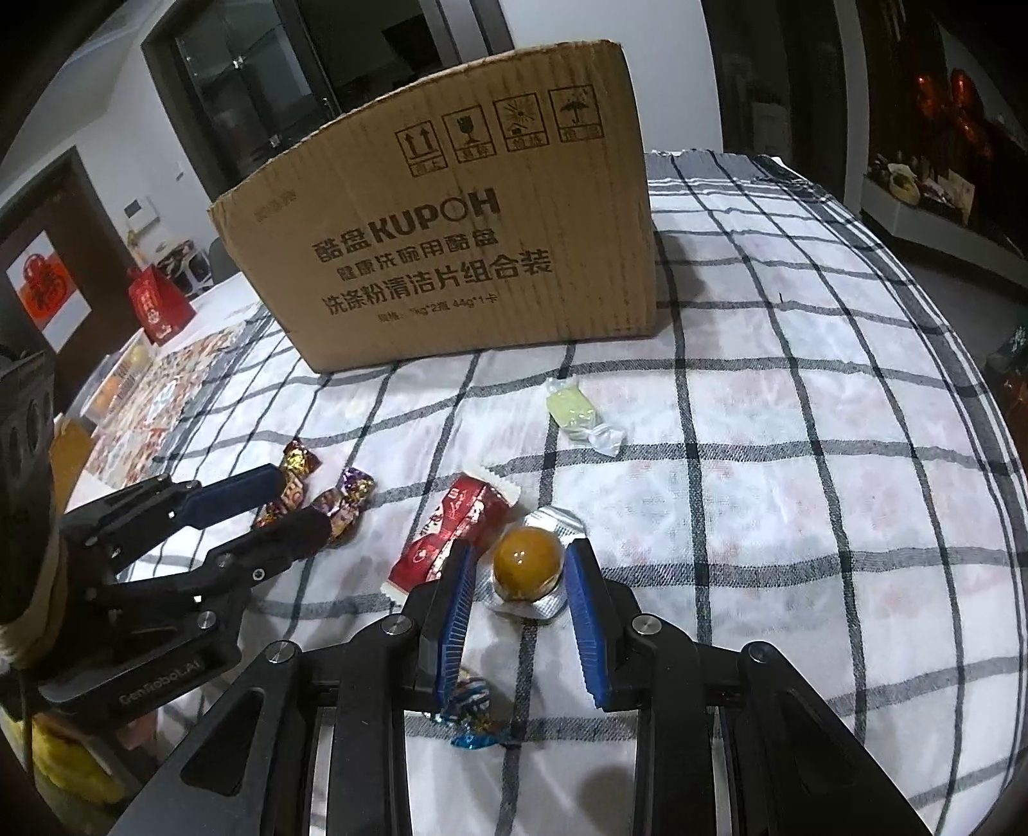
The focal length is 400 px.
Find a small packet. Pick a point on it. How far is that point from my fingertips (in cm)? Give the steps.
Where the fingertips would meet: at (523, 552), depth ≈ 12.9 cm
Small packet: at (576, 416), depth ≈ 16.8 cm
Ahead = object depth − fingertip depth = 16.8 − 12.9 = 3.9 cm
Right of the fingertips ≈ 2.3 cm
Down from the fingertips ≈ -4.8 cm
Total distance = √(ahead² + right² + down²) = √(3.9² + 2.3² + (-4.8)²) = 6.6 cm
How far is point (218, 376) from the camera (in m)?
0.344
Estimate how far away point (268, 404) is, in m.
0.268
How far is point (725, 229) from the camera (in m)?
0.257
